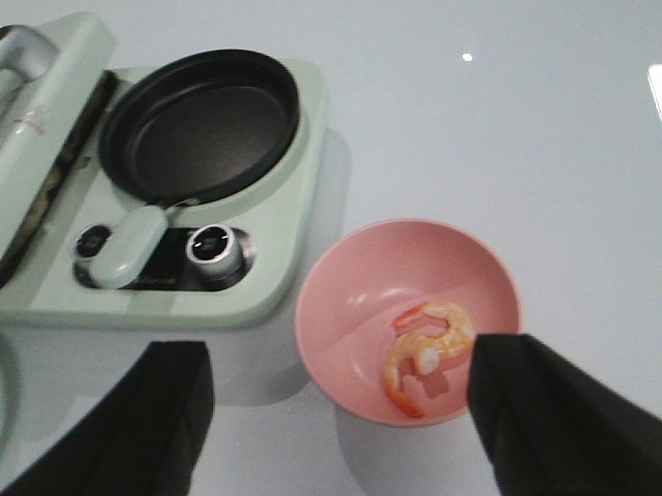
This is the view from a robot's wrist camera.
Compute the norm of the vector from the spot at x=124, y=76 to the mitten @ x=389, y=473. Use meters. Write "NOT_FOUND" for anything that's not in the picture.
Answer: NOT_FOUND
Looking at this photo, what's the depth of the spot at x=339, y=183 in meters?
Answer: Approx. 0.445 m.
